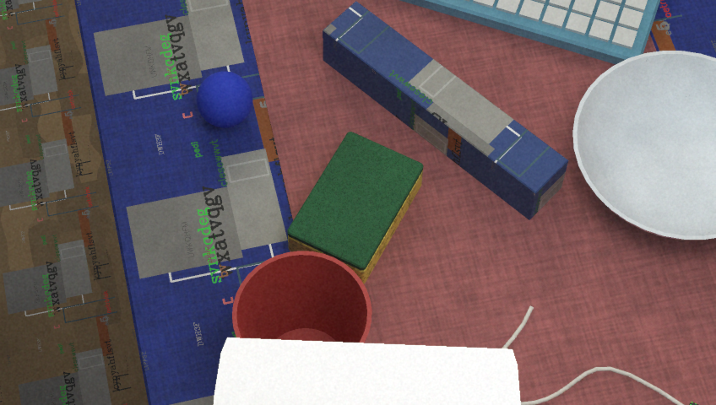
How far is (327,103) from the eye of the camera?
3.851ft

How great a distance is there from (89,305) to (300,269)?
1066mm

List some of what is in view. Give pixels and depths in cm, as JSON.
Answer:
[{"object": "box", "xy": [444, 110], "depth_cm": 112.2}]

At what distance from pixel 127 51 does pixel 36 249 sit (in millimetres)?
930

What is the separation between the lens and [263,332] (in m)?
1.052

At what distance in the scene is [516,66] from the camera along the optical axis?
119.2 cm

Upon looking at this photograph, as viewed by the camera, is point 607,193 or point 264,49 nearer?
point 607,193

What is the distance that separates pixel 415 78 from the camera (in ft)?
3.723

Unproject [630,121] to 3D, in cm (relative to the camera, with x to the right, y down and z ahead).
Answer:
(20.8, -6.2, 115.8)

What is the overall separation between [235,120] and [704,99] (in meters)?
0.358

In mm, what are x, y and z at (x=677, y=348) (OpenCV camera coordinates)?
(227, 104, 1078)

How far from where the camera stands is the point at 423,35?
3.954 feet

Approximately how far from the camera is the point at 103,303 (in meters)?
2.034

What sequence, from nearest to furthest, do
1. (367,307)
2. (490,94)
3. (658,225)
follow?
(367,307) → (658,225) → (490,94)

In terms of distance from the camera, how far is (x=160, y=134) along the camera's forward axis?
116.1 cm

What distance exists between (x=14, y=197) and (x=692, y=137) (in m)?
1.204

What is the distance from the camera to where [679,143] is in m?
1.155
